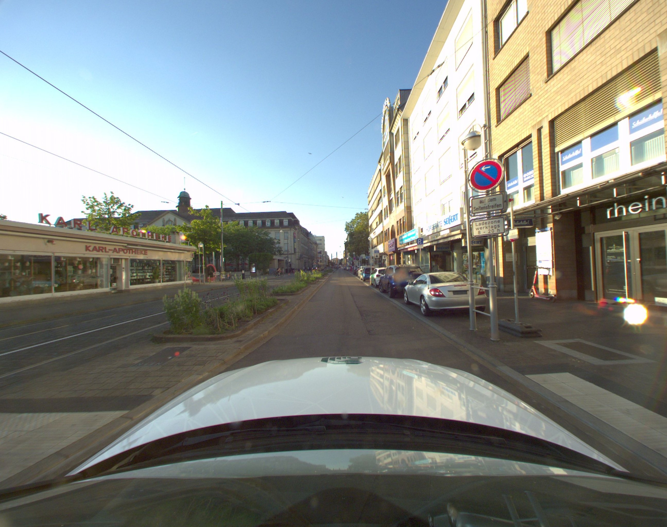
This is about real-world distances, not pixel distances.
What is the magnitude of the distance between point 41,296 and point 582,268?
2455cm

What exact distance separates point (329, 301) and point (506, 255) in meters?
8.44

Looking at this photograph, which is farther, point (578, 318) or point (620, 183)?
point (578, 318)

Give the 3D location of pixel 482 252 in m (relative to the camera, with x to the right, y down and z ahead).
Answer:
(8.12, -0.55, 14.02)

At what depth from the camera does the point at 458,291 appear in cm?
708

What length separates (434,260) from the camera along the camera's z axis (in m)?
20.7

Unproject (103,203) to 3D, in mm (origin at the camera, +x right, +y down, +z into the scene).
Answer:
(-25142, -6194, 26772)

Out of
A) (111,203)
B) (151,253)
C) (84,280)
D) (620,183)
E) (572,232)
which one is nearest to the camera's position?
(620,183)

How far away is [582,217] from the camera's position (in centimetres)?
876

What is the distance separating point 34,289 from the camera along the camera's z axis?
12.9 metres

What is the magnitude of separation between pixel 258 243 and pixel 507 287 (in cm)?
6679

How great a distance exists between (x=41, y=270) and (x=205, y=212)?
19374mm

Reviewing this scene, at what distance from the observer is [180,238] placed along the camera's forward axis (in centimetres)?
2718

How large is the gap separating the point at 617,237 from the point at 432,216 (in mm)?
11849

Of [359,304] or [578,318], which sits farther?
[359,304]

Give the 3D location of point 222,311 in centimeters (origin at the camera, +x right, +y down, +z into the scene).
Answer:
(-324, 137, 696)

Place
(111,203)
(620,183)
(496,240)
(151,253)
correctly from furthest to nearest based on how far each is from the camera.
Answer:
(111,203), (151,253), (496,240), (620,183)

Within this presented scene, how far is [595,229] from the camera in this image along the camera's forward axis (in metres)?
8.09

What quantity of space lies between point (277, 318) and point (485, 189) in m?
6.06

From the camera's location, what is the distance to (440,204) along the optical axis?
18.4 m

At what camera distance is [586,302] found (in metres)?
8.10

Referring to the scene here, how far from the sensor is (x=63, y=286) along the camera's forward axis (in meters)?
14.8
